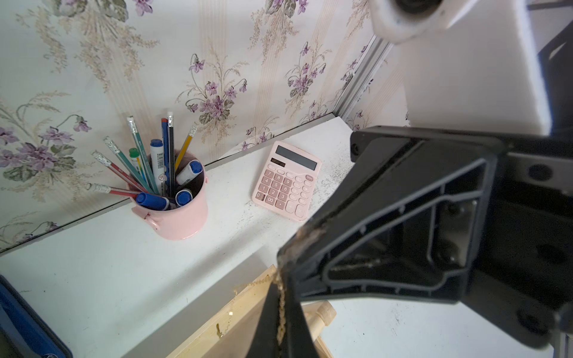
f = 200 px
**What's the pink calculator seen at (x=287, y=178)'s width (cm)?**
11.7 centimeters

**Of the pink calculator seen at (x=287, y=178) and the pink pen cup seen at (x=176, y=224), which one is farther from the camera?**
The pink calculator

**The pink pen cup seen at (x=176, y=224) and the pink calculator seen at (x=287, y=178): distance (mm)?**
230 millimeters

